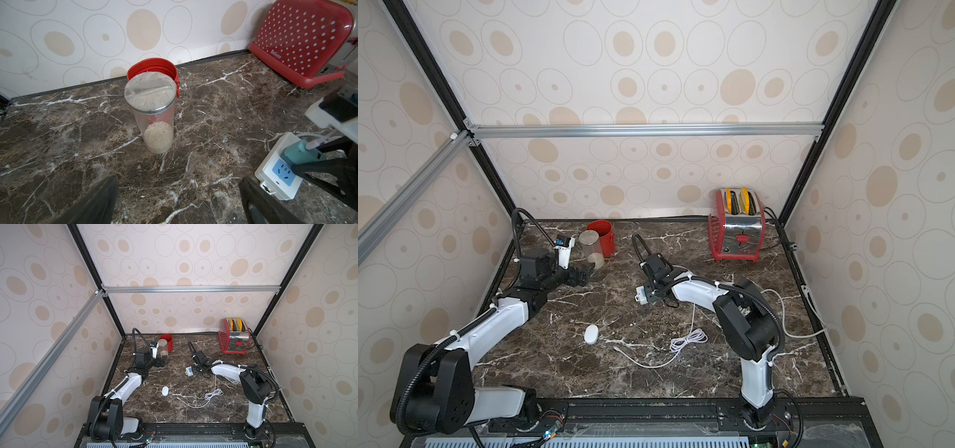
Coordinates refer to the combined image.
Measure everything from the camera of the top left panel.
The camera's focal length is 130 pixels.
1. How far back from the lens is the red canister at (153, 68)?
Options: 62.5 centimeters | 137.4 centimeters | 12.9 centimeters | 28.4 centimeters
28.4 centimeters
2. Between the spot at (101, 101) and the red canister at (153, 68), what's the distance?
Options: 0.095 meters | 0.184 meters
0.184 meters
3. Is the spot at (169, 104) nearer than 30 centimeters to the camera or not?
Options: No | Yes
Yes
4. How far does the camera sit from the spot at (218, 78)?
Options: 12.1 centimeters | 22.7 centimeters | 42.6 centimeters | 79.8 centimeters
42.6 centimeters
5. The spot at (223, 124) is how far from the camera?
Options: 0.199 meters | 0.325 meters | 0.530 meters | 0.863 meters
0.325 meters
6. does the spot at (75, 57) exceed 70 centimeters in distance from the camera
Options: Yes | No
No
